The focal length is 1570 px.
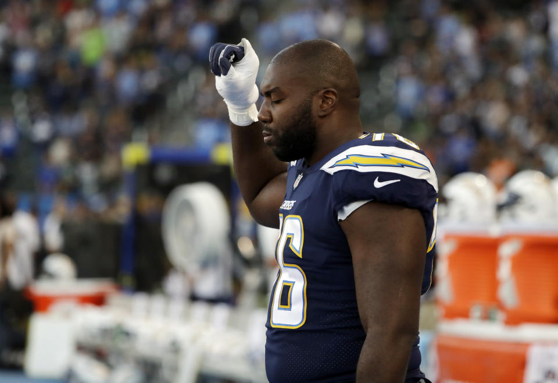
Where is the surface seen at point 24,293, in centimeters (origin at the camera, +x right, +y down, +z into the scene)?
(-330, 132, 2027)

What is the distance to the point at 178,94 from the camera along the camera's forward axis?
33531 mm

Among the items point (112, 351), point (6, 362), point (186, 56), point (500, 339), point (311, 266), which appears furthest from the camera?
point (186, 56)

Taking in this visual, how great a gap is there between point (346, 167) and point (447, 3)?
2327 cm

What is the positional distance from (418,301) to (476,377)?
17.7ft

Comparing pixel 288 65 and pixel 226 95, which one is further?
pixel 226 95

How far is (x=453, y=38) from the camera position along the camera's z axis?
2533cm

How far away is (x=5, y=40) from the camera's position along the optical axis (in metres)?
38.7

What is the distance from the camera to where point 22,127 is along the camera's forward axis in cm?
3637

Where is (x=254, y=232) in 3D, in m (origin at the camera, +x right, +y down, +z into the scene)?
(-0.27, 0.44, 16.94)

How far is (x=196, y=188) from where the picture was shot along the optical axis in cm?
1623

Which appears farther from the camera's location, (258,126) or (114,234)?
(114,234)

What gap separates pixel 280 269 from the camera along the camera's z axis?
4.50 meters

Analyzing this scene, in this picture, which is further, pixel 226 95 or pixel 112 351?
pixel 112 351

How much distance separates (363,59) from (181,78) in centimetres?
674

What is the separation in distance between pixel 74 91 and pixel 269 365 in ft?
108

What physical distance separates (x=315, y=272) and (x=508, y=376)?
15.6 ft

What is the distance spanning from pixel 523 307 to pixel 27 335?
472 inches

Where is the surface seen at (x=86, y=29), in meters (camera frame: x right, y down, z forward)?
(-4.68, -3.95, 38.22)

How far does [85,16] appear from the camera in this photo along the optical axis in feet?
127

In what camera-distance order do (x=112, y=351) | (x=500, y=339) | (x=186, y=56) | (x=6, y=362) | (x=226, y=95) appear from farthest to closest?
(x=186, y=56)
(x=6, y=362)
(x=112, y=351)
(x=500, y=339)
(x=226, y=95)

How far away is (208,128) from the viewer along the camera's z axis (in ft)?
95.8

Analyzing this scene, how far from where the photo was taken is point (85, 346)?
17547mm
